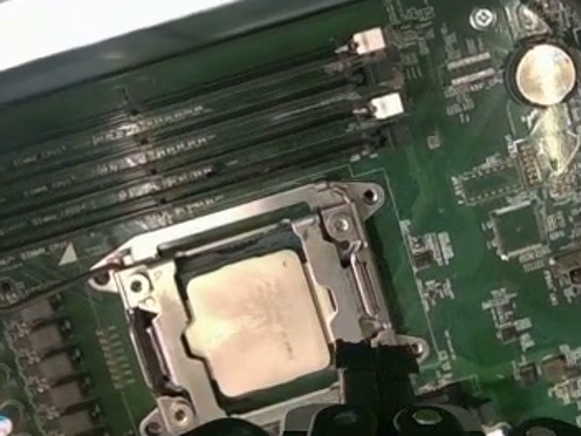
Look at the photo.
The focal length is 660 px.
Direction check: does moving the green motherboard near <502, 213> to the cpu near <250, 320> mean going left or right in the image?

left

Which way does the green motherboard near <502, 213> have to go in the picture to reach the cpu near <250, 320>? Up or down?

down

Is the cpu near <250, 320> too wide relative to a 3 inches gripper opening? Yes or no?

no

